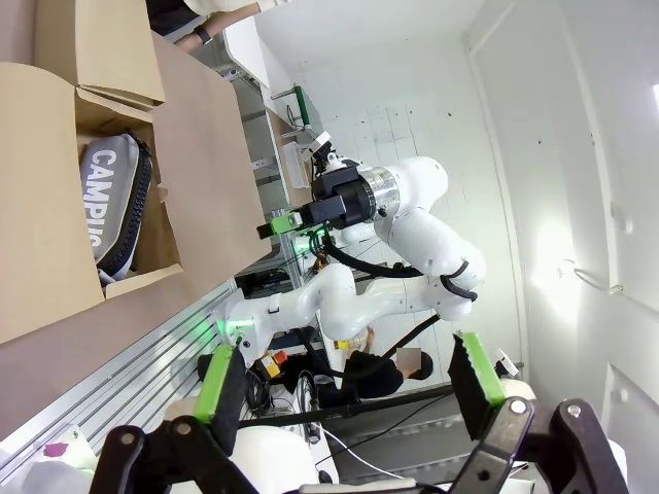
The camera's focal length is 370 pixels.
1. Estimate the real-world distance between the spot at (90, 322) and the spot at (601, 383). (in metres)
About 2.885 metres apart.
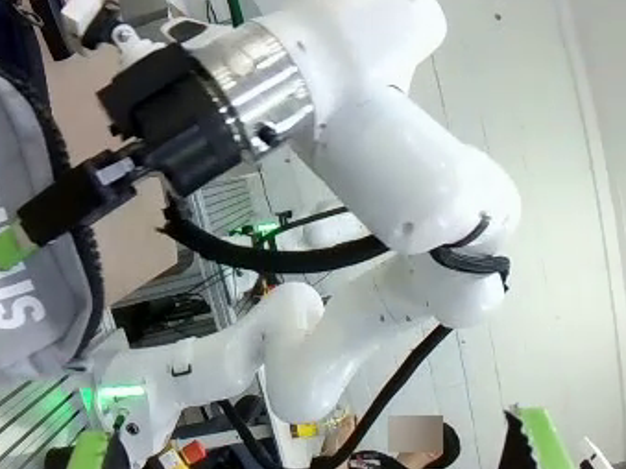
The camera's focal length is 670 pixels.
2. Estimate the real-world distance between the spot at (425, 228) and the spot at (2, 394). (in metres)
About 0.619 metres apart.
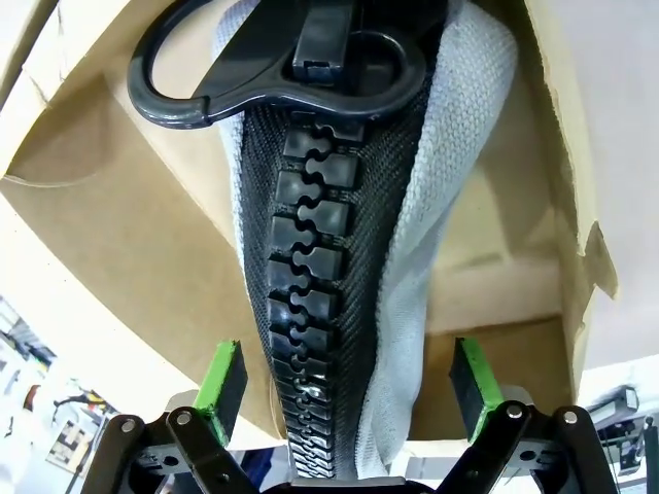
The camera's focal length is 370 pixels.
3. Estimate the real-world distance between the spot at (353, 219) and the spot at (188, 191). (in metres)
About 0.161 metres apart.
